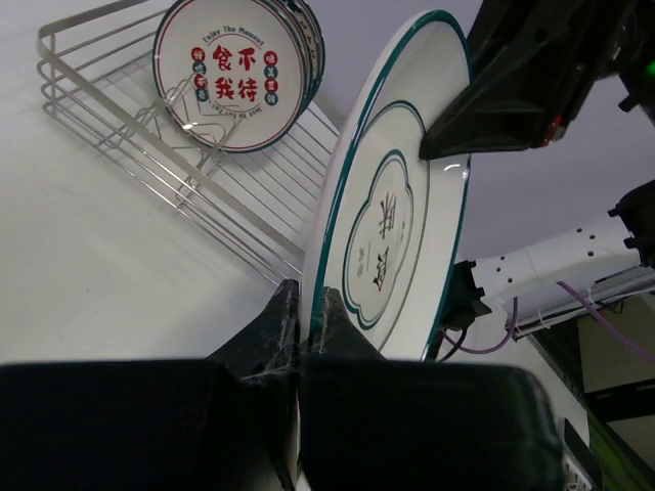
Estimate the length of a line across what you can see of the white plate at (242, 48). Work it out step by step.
Physical size ≈ 20.2 cm
Opposite edges: (155, 76), (309, 76)
Size in the image = 309 - 155 = 154 px
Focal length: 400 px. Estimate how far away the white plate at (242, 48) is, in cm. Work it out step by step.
Distance = focal length · physical size / size in the image = 400 · 20.2 / 154 = 52.5 cm
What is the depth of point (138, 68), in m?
0.566
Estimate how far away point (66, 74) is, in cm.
37.3
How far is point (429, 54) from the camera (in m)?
0.178
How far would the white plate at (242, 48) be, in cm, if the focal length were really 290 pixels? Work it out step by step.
Distance = focal length · physical size / size in the image = 290 · 20.2 / 154 = 38.0 cm
